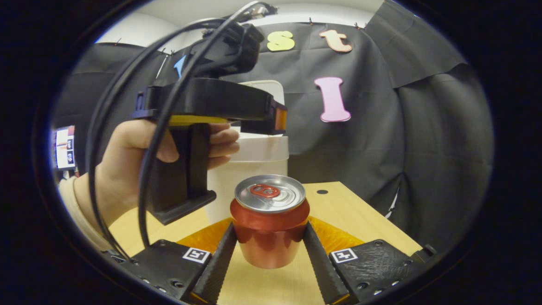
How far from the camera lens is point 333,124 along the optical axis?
2.393 ft

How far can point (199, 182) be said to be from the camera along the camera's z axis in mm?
121

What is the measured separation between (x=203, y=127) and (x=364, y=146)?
835 millimetres

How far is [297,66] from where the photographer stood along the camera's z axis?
758 millimetres

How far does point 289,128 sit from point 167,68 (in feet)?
4.292

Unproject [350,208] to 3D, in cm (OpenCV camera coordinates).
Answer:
(30.5, 24.4, 47.4)

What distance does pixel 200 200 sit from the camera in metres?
0.118

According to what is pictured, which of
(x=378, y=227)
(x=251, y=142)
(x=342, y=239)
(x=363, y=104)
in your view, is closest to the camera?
(x=342, y=239)

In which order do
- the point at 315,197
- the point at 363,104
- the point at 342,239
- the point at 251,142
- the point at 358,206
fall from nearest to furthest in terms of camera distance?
1. the point at 342,239
2. the point at 251,142
3. the point at 358,206
4. the point at 315,197
5. the point at 363,104

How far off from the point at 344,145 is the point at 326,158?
5.13 inches

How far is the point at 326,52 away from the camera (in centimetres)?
69.7

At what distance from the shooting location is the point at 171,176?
0.309ft

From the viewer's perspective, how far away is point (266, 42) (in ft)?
2.574

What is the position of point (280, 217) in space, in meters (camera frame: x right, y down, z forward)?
(0.006, 0.052, 0.094)

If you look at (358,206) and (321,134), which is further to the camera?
(321,134)

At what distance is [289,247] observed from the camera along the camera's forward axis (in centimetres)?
10.3

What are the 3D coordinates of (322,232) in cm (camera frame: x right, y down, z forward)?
(4.3, 7.5, 10.0)

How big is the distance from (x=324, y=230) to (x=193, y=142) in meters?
0.139

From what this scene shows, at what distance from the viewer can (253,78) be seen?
2.659 feet

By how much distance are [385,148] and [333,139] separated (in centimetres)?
34.2

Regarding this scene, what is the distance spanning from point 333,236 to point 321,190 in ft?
2.148

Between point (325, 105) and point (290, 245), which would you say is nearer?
point (290, 245)

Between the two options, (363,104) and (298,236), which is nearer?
(298,236)
